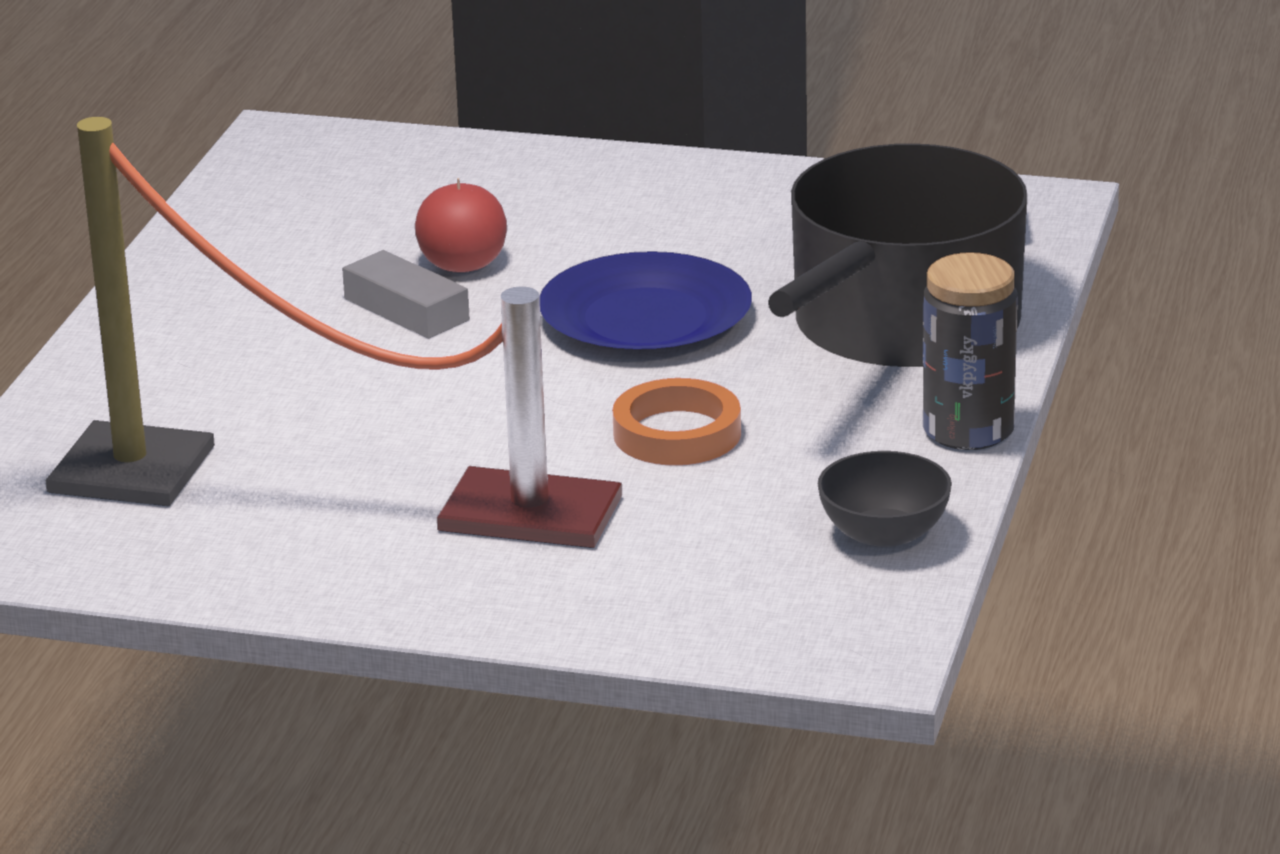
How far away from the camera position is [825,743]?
13.973 feet

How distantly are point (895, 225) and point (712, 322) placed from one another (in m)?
0.20

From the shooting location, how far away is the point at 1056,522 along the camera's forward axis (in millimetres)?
4672

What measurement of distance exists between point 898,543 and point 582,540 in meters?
0.24

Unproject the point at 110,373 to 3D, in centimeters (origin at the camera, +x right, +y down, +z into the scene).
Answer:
(-41.9, -4.2, 298.3)

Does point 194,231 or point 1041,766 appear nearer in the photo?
point 194,231

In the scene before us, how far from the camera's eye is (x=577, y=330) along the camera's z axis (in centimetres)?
320.4

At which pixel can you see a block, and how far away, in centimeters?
(406, 293), 323.0 centimeters

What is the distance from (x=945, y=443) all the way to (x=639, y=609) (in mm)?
337

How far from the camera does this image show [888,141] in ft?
18.60

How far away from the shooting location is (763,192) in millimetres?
3460

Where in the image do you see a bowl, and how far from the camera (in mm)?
[884, 496], 2946 mm

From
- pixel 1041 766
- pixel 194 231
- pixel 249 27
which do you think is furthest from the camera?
pixel 249 27

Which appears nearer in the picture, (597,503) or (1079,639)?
(597,503)

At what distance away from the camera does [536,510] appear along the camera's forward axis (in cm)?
293.5

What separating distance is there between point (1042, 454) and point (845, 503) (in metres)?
1.92

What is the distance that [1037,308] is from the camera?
10.636 feet

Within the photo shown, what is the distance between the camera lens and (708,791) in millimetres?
4182

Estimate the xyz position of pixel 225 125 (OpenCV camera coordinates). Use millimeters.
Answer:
(-637, -463, 5790)
